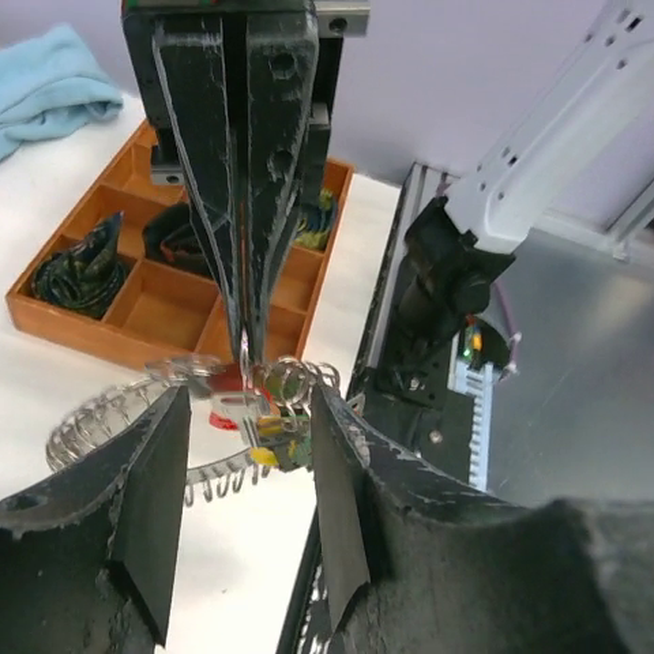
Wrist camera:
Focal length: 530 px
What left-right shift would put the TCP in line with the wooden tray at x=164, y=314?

About 0.086 m to the left, I think.

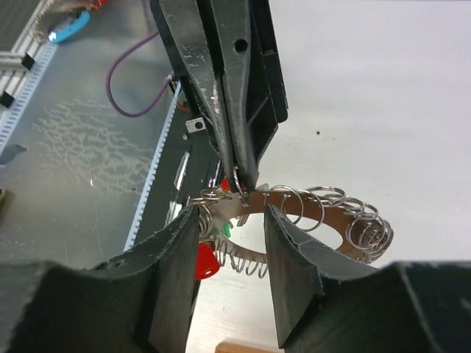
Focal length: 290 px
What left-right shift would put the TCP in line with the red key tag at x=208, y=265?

About 0.017 m to the left, I think.

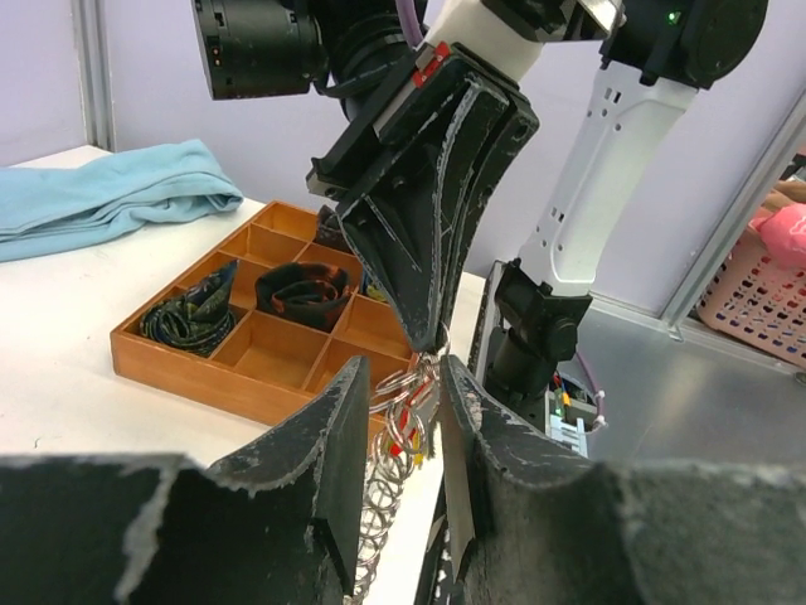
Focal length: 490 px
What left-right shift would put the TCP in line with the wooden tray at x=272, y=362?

About 0.136 m to the left, I think.

